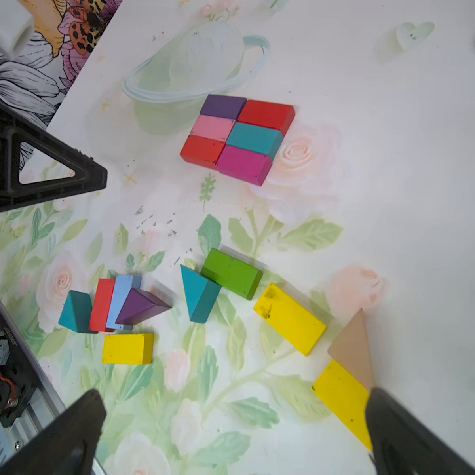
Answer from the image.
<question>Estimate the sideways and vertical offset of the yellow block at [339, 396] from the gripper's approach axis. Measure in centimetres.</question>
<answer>right: 7.9cm / down: 9.5cm</answer>
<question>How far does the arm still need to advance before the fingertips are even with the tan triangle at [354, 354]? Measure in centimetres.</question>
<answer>approx. 7.8cm</answer>
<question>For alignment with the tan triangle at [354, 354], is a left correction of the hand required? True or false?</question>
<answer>false</answer>
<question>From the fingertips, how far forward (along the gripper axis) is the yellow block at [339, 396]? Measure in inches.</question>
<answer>approx. 2.8in</answer>
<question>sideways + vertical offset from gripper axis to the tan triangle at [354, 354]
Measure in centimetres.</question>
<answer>right: 8.6cm / down: 6.1cm</answer>
